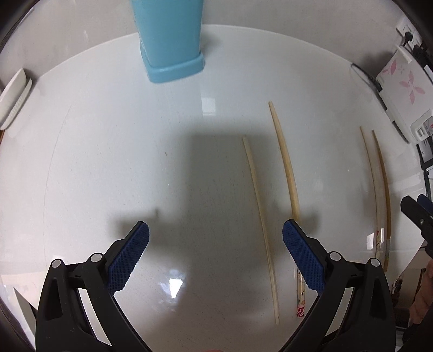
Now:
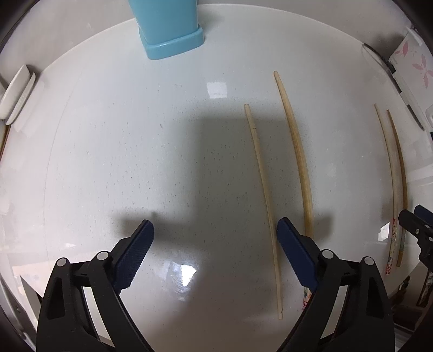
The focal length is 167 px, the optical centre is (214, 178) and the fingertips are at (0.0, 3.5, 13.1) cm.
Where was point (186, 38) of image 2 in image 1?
[188, 63]
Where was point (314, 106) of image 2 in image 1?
[302, 127]
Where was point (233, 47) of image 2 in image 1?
[230, 73]
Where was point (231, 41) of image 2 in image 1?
[228, 67]
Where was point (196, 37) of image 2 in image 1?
[197, 63]
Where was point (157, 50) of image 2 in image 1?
[159, 74]
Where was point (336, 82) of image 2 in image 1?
[323, 103]
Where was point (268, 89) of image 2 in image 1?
[261, 114]
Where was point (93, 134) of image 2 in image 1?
[93, 147]
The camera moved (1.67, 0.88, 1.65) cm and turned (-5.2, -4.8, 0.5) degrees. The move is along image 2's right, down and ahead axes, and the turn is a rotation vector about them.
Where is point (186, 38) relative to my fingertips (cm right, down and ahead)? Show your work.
In image 1: (188, 63)
Lens distortion: too large to triangulate
Depth by eye ≈ 14.1 cm
Right of the camera ≈ -3.2 cm
Down from the camera ≈ -16.3 cm
From the fingertips = (right, down, depth) - fingertips = (-3.2, -16.3, 14.1) - (0.0, 3.5, 13.1) = (-3.2, -19.8, 1.0) cm
If I closed now, would that point be between the fingertips? no
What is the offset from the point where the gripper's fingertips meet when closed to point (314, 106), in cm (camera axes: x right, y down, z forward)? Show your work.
In image 1: (302, 127)
Lens distortion: too large to triangulate
Depth by eye ≈ 13.9 cm
Right of the camera ≈ 10.4 cm
Down from the camera ≈ -7.5 cm
From the fingertips = (right, down, depth) - fingertips = (10.4, -7.5, 13.9) - (0.0, 3.5, 13.1) = (10.4, -11.0, 0.8) cm
If I closed now, would that point be between the fingertips? no
